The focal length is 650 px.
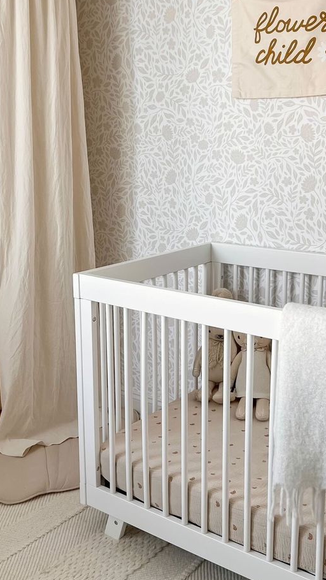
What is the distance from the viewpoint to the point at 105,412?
1.91 metres

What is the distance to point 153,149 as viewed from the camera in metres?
2.48

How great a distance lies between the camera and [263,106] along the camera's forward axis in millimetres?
2137

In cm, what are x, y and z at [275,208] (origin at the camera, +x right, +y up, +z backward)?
(38, 28, -219)

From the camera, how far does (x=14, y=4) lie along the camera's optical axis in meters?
2.17

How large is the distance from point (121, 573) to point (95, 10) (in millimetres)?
2023

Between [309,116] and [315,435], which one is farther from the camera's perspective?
[309,116]

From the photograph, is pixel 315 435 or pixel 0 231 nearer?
pixel 315 435

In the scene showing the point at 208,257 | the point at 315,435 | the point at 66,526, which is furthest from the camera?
the point at 208,257

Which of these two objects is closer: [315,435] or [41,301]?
[315,435]

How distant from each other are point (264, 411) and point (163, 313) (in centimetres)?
56

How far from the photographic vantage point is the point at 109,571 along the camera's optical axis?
5.76 ft

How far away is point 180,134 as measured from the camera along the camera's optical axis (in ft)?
7.84

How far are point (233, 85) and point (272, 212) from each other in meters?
0.45

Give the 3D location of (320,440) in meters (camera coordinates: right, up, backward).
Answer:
(0.31, -0.29, -1.30)

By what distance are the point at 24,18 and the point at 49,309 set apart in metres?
1.02

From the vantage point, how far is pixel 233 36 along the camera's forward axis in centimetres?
215

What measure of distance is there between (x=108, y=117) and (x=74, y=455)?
131cm

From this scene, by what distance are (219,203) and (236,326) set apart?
96 cm

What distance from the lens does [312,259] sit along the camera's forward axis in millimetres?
2062

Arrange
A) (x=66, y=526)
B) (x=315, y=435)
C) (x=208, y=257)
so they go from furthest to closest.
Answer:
(x=208, y=257) > (x=66, y=526) > (x=315, y=435)

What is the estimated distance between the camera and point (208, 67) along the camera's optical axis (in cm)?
226

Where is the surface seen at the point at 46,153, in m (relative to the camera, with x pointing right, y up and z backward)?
(-0.42, 0.49, -2.31)
